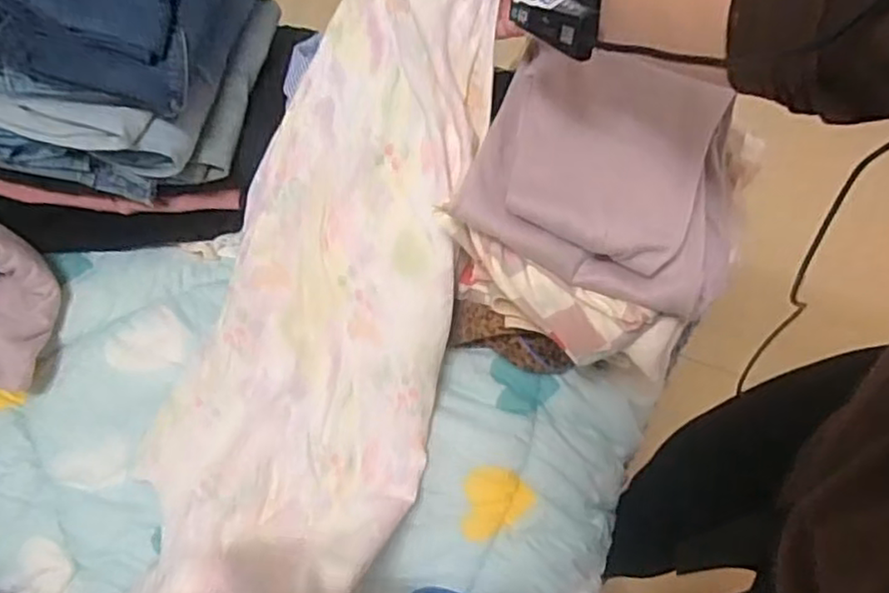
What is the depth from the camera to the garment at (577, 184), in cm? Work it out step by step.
Edge pixels: (469, 167), (732, 256)
Physical size across the view ≈ 24.7 cm
Size in pixels = √((732 - 469)² + (256 - 167)²) = 278 px
Focal length ≈ 660 px
Distance from the camera = focal length × physical size / size in pixels = 660 × 24.7 / 278 = 58.6 cm
